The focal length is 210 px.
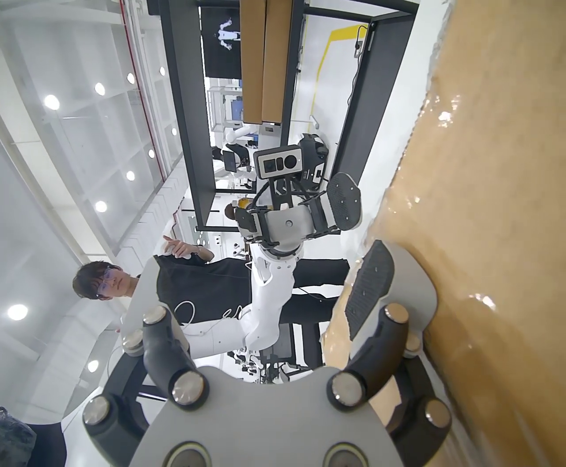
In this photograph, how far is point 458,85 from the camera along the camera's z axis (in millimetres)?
65

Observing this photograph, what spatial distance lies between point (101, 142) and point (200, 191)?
427.4cm

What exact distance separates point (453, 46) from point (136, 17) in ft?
18.927

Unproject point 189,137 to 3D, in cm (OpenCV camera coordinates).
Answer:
(-27.1, -28.8, 65.6)

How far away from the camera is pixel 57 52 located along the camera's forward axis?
2.769 m

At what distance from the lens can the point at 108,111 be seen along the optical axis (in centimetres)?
374.0

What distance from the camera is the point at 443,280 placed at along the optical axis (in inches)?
2.97

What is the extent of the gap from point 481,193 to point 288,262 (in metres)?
0.321

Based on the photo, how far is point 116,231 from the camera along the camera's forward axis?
13.113ft

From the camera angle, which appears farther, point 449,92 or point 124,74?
point 124,74

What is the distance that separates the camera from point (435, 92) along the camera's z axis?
73 millimetres

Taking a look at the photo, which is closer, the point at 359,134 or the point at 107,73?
the point at 359,134

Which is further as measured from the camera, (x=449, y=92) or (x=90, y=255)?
(x=90, y=255)

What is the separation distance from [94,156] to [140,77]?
6.236ft

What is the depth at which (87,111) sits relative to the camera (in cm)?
334.0

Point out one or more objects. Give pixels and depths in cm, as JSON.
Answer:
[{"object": "taped cardboard", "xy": [485, 211], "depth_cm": 6.0}]

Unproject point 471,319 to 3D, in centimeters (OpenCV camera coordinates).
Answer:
(6.2, 2.8, 6.6)

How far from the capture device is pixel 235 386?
5.9 cm
